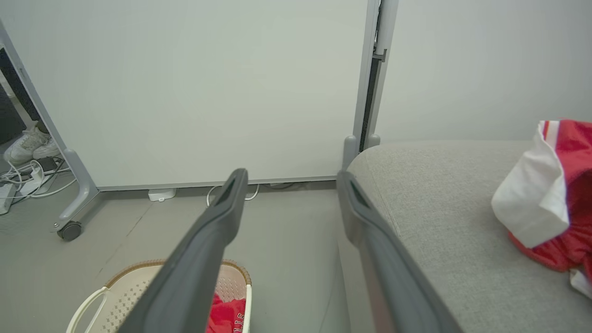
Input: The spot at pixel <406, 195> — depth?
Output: about 0.330 m
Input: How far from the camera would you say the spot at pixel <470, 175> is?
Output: about 0.339 m
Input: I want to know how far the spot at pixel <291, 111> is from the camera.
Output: about 0.694 m
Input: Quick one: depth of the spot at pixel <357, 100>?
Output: about 0.684 m
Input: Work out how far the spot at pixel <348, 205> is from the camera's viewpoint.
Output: about 0.084 m
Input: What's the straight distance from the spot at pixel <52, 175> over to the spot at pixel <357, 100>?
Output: about 1.380 m
